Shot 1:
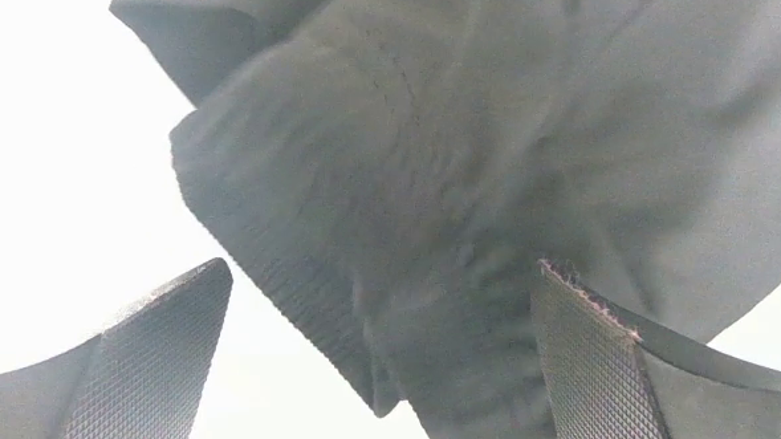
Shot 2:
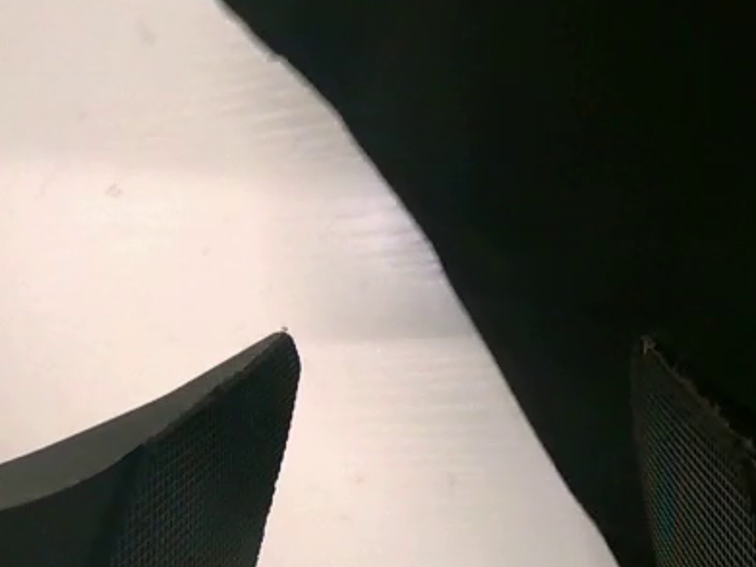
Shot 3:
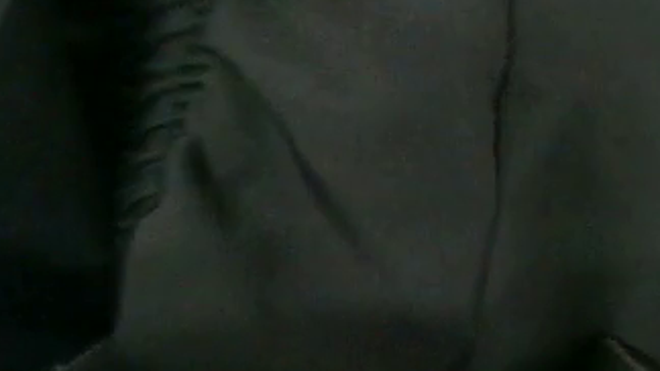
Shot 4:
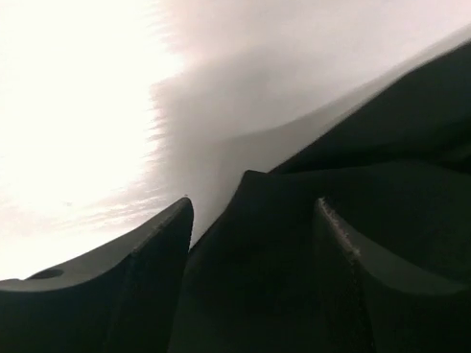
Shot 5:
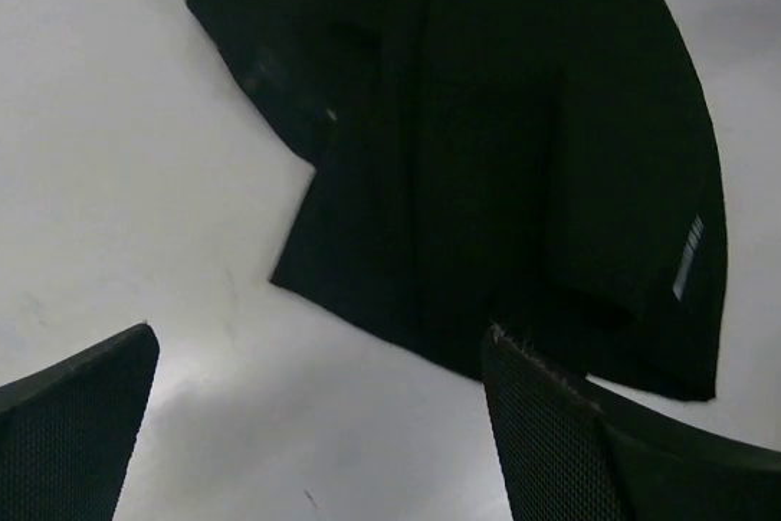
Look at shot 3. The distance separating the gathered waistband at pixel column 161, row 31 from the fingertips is 7 centimeters.
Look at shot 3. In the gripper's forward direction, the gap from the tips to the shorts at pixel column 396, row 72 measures 2 centimeters.
